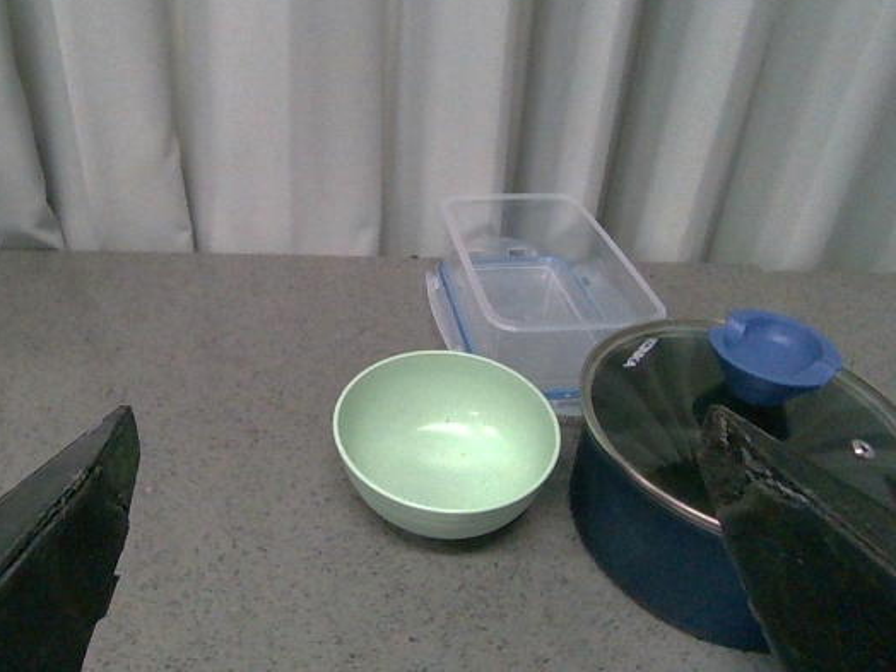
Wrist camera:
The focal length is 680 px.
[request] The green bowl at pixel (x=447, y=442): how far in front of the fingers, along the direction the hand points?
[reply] 267 mm
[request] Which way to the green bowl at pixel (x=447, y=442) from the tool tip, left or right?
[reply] right
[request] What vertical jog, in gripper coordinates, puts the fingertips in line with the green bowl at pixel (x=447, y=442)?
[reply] down 264 mm
